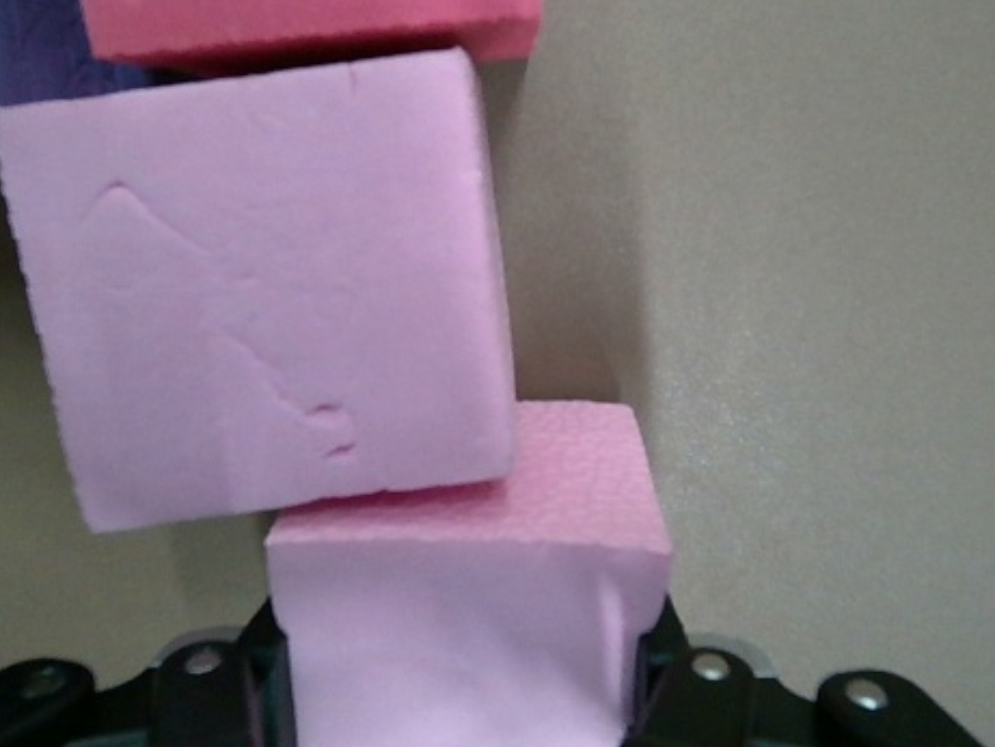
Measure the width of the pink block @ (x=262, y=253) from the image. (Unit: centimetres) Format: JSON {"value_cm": 6.3}
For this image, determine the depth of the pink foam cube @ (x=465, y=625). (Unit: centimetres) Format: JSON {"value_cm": 12.4}
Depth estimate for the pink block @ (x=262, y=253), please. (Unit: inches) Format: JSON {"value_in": 4.4}
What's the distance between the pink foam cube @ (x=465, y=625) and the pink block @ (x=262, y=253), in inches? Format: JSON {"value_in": 2.4}
